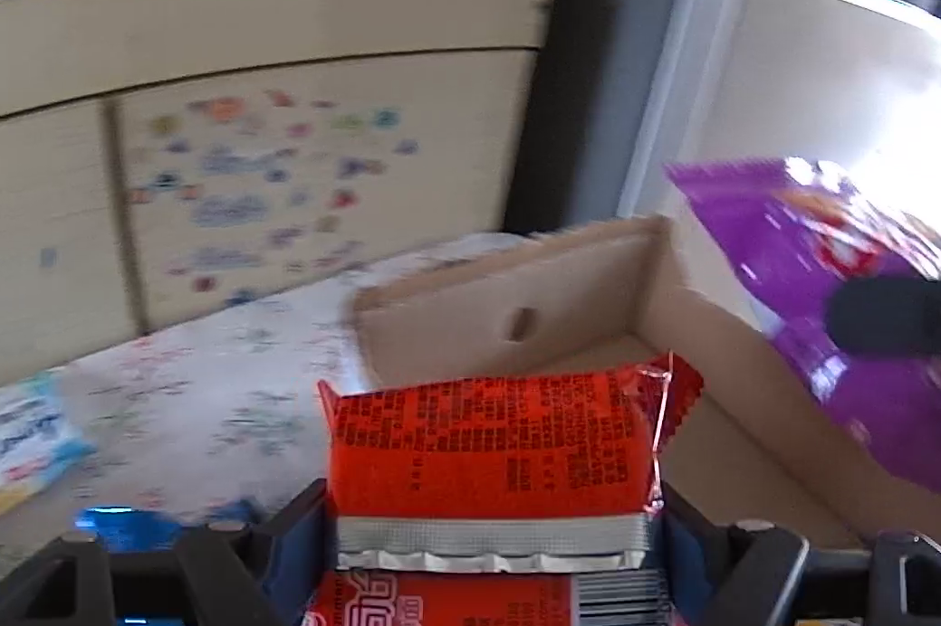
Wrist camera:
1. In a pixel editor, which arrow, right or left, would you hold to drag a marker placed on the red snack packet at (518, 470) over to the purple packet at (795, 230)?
right
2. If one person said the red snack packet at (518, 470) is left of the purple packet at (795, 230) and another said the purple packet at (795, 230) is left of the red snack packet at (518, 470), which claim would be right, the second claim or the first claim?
the first claim
